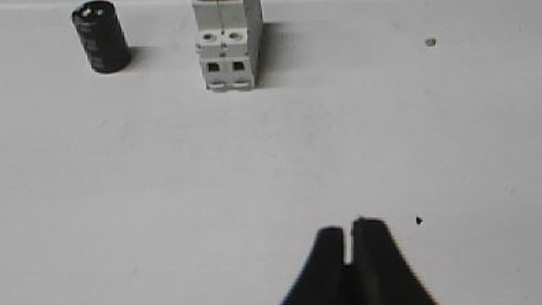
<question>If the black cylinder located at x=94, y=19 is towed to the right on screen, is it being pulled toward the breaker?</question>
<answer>yes</answer>
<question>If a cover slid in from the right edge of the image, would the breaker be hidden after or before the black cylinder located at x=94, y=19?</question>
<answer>before</answer>
